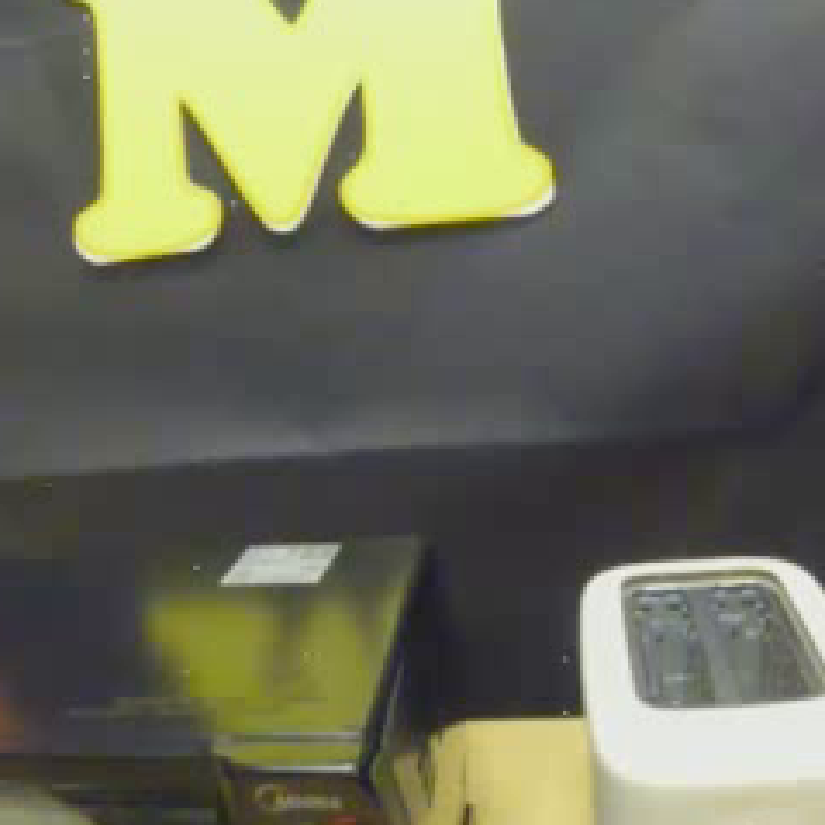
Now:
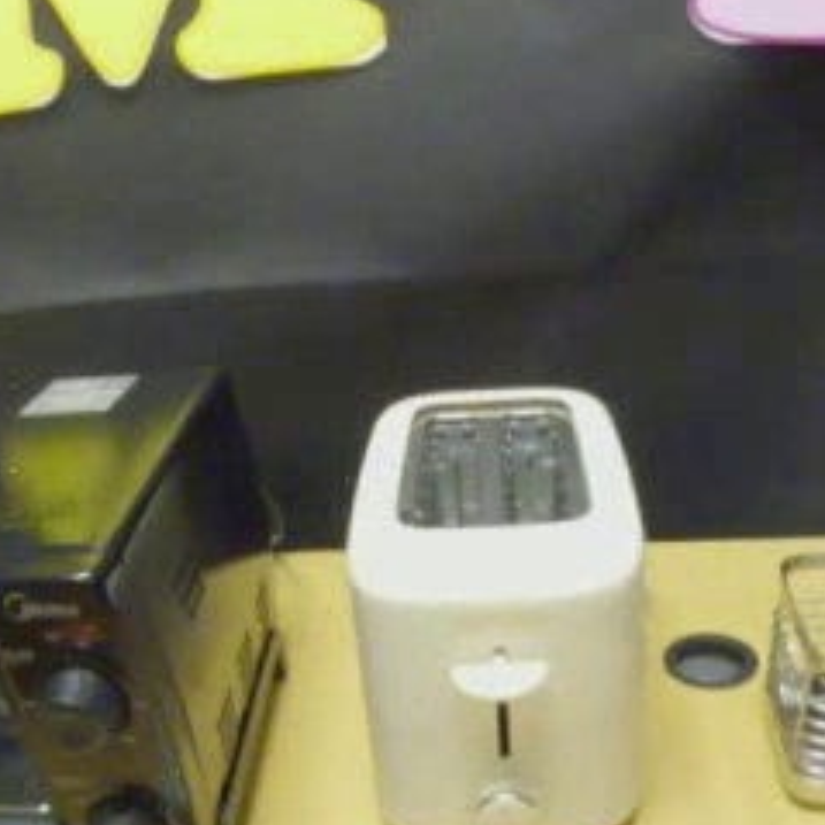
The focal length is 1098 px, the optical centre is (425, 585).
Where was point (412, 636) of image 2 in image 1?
[664, 819]
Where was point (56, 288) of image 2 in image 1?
[215, 441]
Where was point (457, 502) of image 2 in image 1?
[671, 675]
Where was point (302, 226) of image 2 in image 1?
[473, 379]
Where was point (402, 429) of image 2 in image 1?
[612, 602]
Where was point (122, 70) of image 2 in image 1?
[284, 214]
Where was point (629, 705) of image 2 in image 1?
out of view
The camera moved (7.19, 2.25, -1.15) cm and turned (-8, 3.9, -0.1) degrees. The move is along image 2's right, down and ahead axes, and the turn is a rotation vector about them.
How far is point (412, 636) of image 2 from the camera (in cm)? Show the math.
In image 1: (664, 819)
Lens distortion: too large to triangulate
Depth ≈ 45.7 cm
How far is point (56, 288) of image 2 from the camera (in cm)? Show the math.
In image 1: (215, 441)
Lens distortion: too large to triangulate
Depth ≈ 78.0 cm
